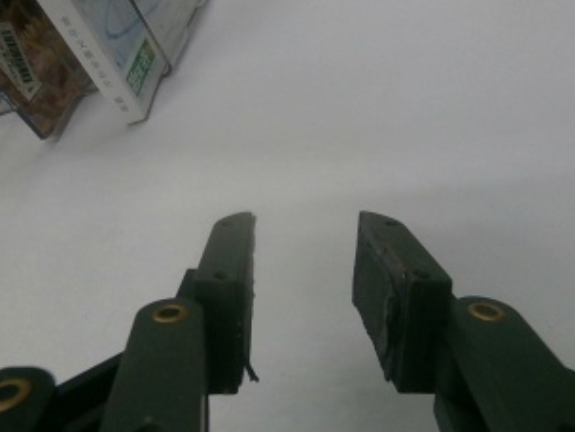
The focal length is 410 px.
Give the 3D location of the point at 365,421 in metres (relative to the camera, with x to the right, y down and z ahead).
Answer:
(0.023, 0.062, 0.124)

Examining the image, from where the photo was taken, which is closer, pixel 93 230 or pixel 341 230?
pixel 341 230

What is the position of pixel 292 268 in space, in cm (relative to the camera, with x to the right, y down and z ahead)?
(0.2, 2.1, 16.4)

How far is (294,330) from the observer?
148 mm

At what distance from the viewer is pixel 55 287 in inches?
7.87

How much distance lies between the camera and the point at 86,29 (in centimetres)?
21.3

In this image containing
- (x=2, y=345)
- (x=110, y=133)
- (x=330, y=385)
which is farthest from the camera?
(x=110, y=133)

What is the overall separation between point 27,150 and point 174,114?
0.13m

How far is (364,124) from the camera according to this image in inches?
7.86

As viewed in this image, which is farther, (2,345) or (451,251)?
(2,345)

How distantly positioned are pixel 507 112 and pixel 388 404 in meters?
0.13

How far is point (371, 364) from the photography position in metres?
0.13

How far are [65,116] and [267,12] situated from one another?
17.1 cm

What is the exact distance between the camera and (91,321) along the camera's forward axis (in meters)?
0.18

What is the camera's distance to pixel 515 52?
19.7 cm

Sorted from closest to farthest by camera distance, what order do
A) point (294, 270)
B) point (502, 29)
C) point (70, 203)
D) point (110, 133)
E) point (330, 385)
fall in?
point (330, 385) → point (294, 270) → point (502, 29) → point (70, 203) → point (110, 133)

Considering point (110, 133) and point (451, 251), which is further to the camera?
point (110, 133)

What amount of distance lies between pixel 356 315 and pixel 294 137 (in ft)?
0.33

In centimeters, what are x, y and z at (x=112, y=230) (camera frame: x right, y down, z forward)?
(-9.2, 0.7, 21.1)

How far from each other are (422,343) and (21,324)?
0.640 feet

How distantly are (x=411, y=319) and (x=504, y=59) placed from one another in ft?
0.57

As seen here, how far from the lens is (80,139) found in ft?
0.91

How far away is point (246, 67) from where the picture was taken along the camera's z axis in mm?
263
